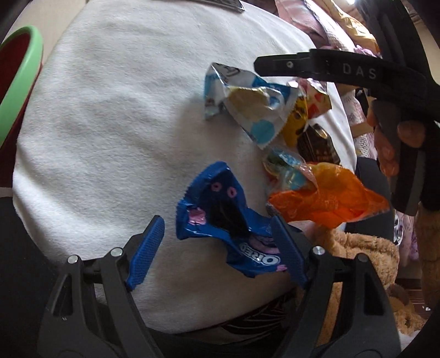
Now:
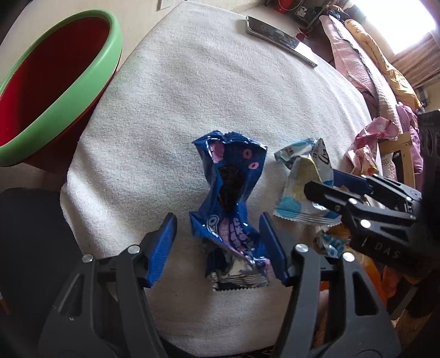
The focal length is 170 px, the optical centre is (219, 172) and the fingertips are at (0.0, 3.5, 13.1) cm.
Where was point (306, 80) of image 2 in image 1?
[230, 24]
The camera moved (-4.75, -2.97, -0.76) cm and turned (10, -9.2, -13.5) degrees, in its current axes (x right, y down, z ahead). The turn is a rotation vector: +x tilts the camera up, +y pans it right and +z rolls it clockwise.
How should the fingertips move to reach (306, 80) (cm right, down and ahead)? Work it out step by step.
Same point in image 1: (230, 24)
Lens distortion: too large to triangulate
Estimated depth ≈ 22.7 cm
Right of the camera ≈ 14.8 cm
Down from the camera ≈ -15.6 cm
From the fingertips = (right, down, depth) - fingertips = (14.8, -15.6, 22.7) - (0.0, 3.5, 13.1) = (14.8, -19.1, 9.6) cm
Between the fingers? no
